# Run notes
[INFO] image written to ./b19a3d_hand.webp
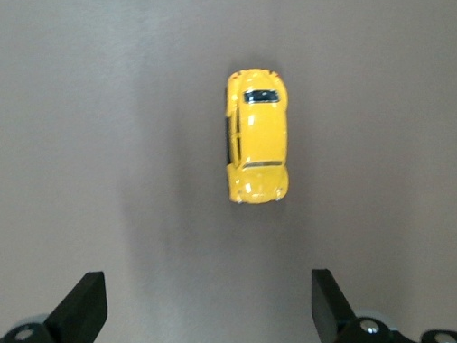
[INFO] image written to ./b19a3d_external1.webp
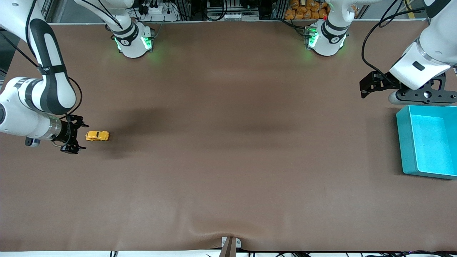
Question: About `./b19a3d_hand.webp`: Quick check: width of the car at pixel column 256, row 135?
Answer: Just about 4.8 cm.

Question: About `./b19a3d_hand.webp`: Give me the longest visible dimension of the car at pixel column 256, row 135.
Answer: 10.8 cm end to end.

